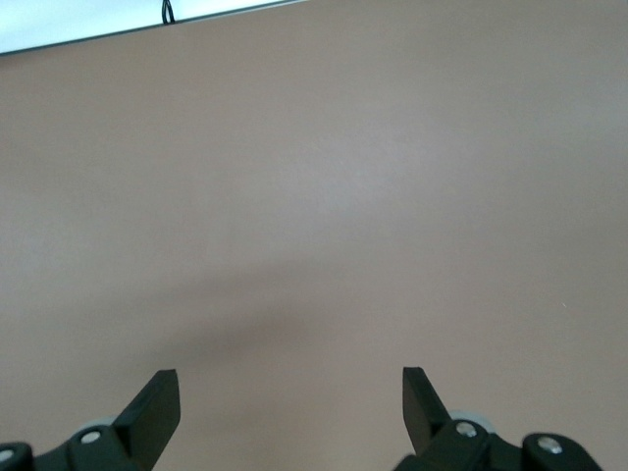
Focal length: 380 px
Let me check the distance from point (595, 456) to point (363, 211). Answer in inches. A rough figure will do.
23
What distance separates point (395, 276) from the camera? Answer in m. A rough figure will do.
0.63
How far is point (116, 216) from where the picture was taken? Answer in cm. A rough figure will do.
62
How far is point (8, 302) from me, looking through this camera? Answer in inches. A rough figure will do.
24
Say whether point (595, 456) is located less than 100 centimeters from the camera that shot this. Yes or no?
yes
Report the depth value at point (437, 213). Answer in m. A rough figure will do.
0.63
